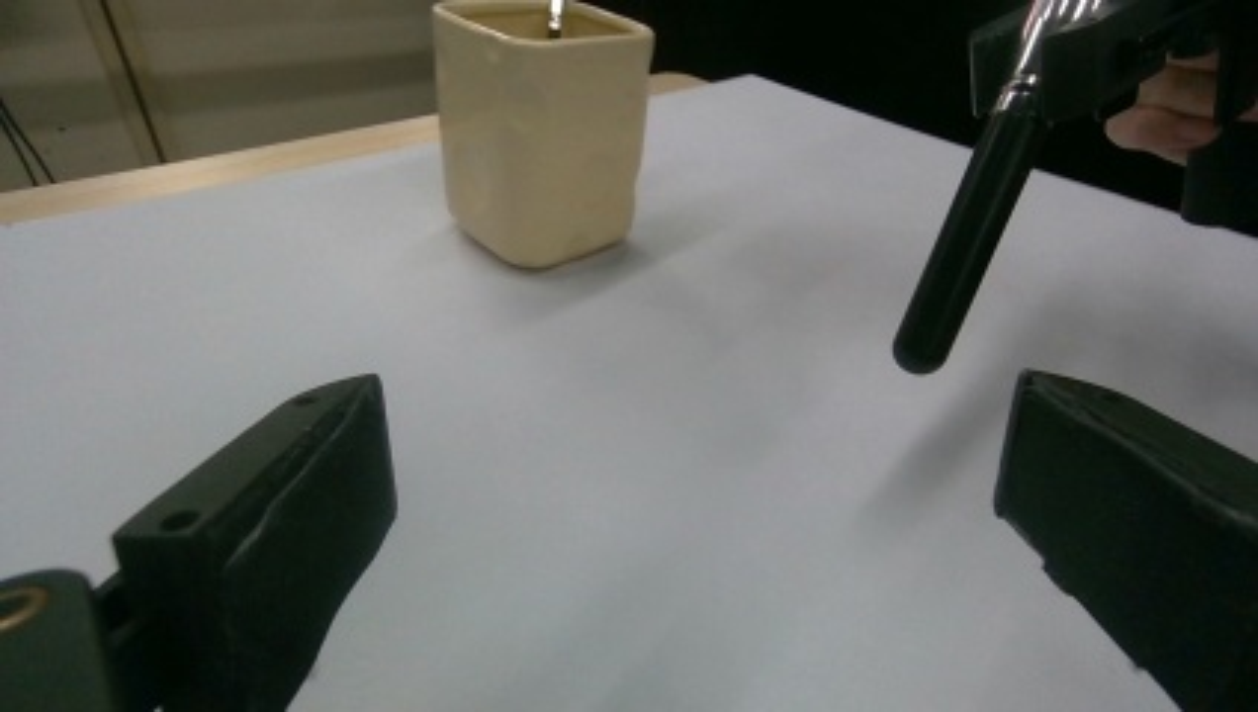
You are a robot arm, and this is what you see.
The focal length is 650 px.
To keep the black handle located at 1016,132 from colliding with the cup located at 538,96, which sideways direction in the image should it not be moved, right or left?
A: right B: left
B: left
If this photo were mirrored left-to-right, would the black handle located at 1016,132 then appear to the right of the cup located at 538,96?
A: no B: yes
A: no
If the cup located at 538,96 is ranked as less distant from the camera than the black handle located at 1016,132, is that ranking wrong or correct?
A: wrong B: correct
A: wrong
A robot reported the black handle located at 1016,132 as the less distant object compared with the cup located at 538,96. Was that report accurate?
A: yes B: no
A: yes
